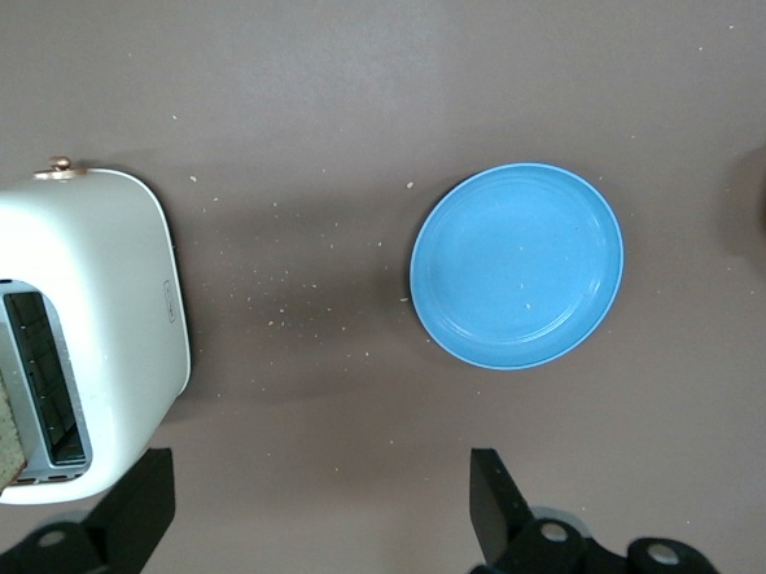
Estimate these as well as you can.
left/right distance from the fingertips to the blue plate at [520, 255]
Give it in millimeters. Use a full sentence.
To be in line with the blue plate at [520, 255], the fingertips should slide 167 millimeters right.
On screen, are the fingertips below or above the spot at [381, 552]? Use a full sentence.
In the 2D image, the fingertips are above the spot at [381, 552].
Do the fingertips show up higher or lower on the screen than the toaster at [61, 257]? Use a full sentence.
In the photo, the fingertips appear lower than the toaster at [61, 257].
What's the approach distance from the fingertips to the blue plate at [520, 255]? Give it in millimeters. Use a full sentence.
Looking down the gripper's axis, the fingertips are behind the blue plate at [520, 255] by 318 millimeters.
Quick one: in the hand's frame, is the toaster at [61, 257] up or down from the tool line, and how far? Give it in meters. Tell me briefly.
Go 0.056 meters up.
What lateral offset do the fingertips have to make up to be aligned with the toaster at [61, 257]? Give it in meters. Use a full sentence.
The TCP must translate sideways to align with the toaster at [61, 257], by 0.175 meters left.
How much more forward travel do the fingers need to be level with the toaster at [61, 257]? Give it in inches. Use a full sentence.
Ignoring sideways offset, the toaster at [61, 257] is ahead of the fingertips along the tool axis by 6.1 inches.
